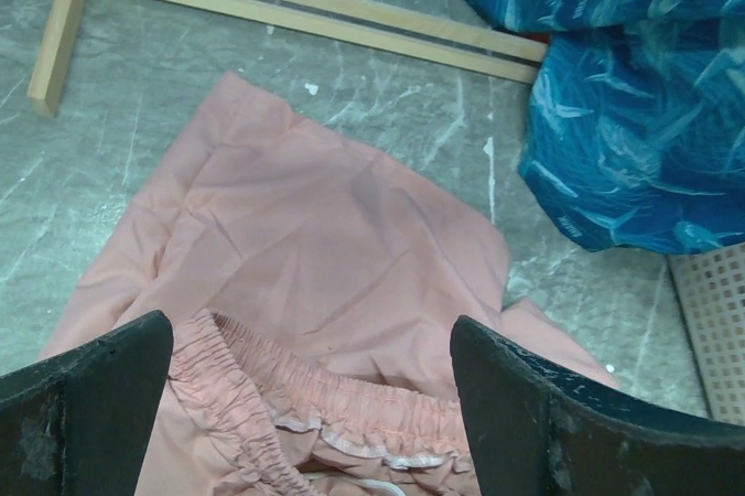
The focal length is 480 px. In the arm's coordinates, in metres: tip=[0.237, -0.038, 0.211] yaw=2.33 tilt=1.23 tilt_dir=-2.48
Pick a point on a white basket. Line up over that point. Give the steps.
White basket: pixel (741, 325)
Going straight down, the gripper lands at: (252, 377)
Gap right in the image ~ 0.388 m
Gap up in the image ~ 0.050 m
Image right, in the arm's axes = (cos(yaw), sin(yaw)) = (cos(2.33), sin(2.33)) = (-0.688, 0.725)
Image up, in the arm's axes = (-sin(yaw), cos(yaw)) = (-0.725, -0.688)
Move = gap right * image right + gap up * image up = 0.388 * (-0.688, 0.725) + 0.050 * (-0.725, -0.688) = (-0.303, 0.247) m
Goal = tip + move = (0.237, -0.038) + (-0.303, 0.247) = (-0.066, 0.209) m
Length of the move = sqrt((-0.303)**2 + 0.247**2) = 0.391 m
Already lined up (within 0.02 m)? 0.391 >= 0.02, so no
